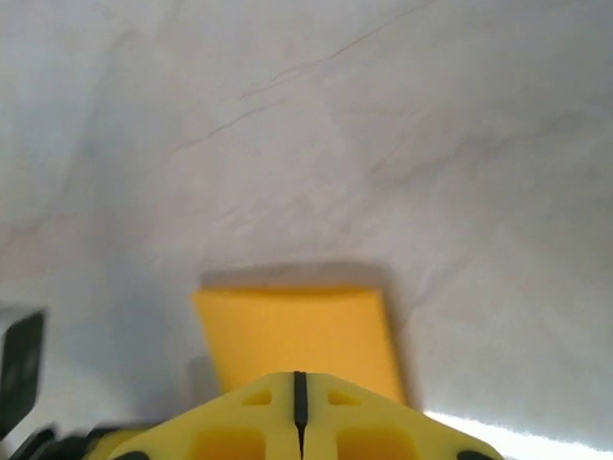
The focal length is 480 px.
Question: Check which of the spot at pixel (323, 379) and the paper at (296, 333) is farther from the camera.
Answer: The paper at (296, 333), I'd say.

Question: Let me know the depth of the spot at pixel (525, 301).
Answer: It's about 0.119 meters away.

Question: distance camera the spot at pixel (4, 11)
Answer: About 0.282 meters.

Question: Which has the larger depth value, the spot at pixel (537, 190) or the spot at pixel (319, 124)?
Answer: The more distant is the spot at pixel (319, 124).

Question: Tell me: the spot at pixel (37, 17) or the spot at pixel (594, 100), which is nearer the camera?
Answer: The spot at pixel (594, 100), by the look of it.

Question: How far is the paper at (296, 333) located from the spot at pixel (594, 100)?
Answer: Approximately 0.113 meters.

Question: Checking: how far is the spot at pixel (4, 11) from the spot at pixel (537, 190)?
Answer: The distance is about 0.317 meters.

